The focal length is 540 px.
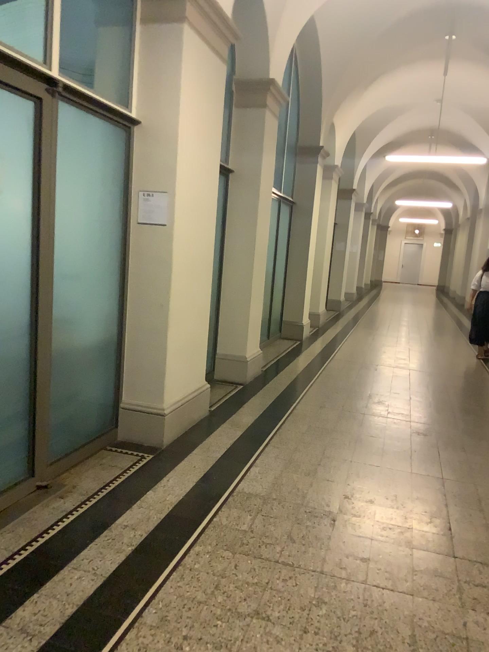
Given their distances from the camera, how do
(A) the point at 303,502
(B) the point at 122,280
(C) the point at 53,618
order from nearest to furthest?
(C) the point at 53,618 < (A) the point at 303,502 < (B) the point at 122,280

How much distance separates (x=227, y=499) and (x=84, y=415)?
3.56 ft

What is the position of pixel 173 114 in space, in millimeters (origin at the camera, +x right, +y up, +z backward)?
(-453, 1317, -3488)

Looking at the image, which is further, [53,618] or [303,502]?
[303,502]

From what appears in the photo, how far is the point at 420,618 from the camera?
2.18 meters

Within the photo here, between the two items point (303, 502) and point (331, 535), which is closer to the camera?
point (331, 535)

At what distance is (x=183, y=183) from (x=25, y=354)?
1555mm

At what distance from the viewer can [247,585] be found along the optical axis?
229cm

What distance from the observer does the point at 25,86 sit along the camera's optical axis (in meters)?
2.57

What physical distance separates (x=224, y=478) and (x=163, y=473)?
14.8 inches

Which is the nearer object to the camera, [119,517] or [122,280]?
[119,517]

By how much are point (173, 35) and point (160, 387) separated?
2.32m

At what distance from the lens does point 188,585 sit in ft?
7.41

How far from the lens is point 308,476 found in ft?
11.3

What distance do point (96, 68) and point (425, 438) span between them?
3.56 m

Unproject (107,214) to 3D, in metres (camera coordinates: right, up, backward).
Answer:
(-0.88, 0.68, -3.50)

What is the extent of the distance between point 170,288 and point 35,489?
5.04ft

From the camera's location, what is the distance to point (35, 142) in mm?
2684

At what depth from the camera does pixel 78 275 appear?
3213 millimetres

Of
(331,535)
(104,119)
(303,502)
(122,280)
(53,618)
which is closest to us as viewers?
(53,618)

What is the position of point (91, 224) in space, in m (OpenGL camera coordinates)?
(-0.93, 0.58, -3.31)

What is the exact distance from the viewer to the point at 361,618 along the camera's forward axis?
215cm

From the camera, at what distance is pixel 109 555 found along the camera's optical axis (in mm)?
2422
